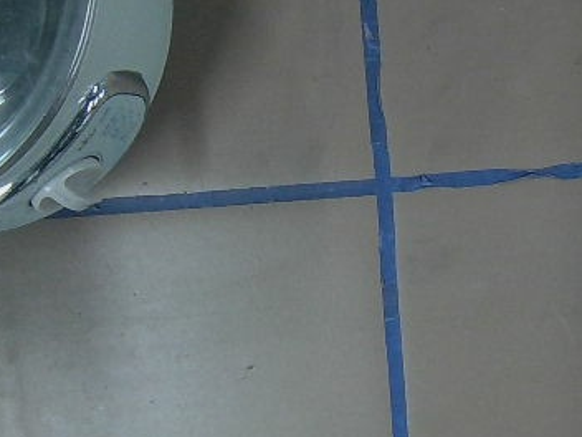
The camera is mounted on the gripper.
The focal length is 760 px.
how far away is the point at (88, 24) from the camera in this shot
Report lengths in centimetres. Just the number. 34.4
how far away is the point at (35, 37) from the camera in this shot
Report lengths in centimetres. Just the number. 45.0
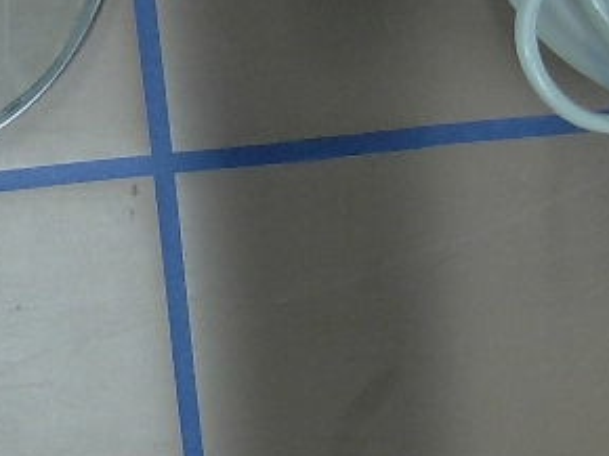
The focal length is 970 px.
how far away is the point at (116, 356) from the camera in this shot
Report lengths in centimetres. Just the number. 47.6
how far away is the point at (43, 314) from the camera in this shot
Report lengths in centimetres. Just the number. 46.5
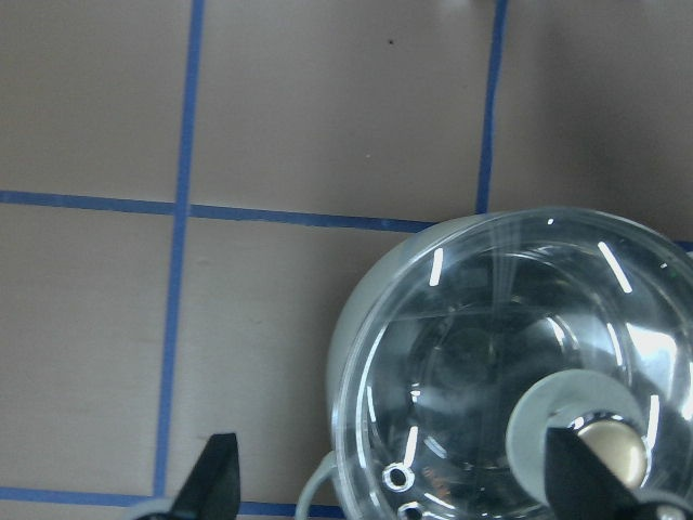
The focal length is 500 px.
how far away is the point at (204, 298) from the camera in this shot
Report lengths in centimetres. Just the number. 39.0
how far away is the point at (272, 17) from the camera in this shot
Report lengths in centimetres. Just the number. 38.9
